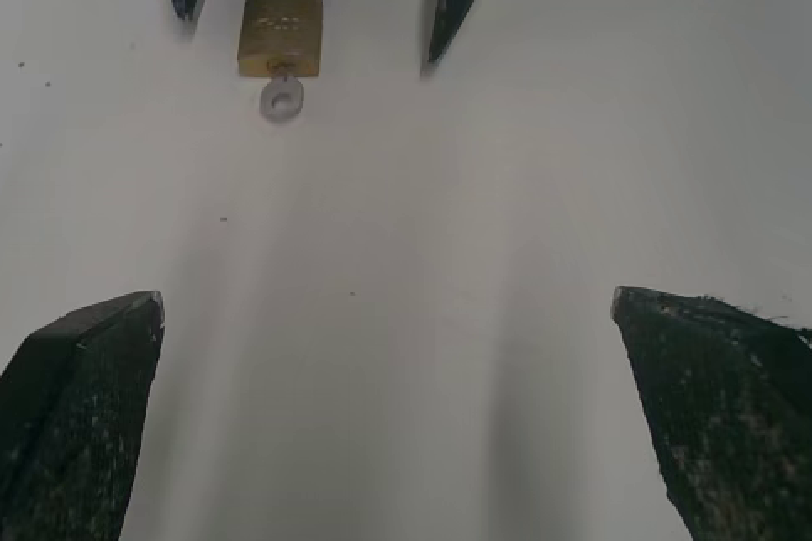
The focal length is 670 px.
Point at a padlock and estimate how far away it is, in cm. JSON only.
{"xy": [279, 46], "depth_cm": 18.2}
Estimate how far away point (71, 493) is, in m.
0.069
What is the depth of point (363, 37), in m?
0.193
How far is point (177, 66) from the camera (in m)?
0.191
